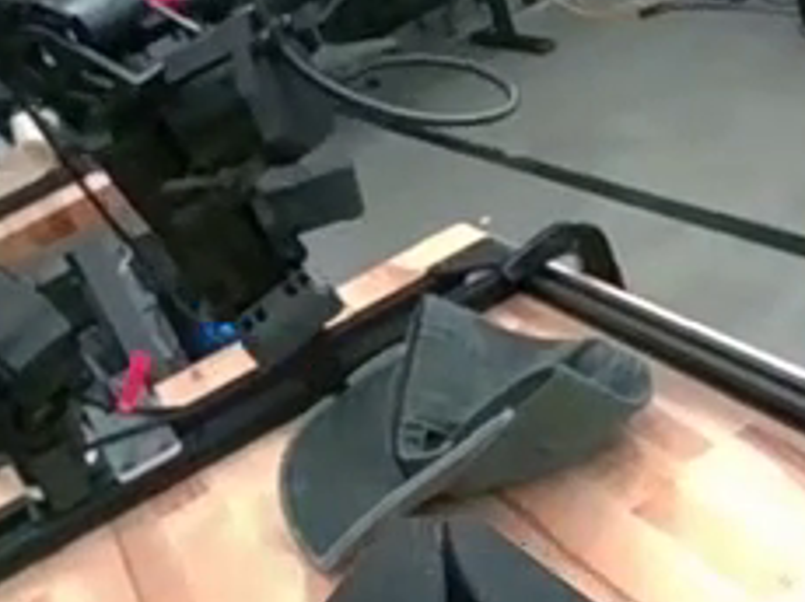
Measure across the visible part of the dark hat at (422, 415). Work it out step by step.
Physical span ≈ 21.0 cm
Endpoints: (280, 478), (594, 340)
Span in the image = √((594 - 280)² + (478 - 340)²) = 343 px
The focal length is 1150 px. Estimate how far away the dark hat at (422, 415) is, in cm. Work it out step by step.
Depth = focal length · physical span / span in the image = 1150 · 21.0 / 343 = 70.4 cm
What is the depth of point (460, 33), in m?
5.02
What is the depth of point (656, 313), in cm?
73.5
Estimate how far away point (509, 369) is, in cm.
72.7
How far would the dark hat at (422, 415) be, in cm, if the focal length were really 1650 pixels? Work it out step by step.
Depth = focal length · physical span / span in the image = 1650 · 21.0 / 343 = 101.0 cm
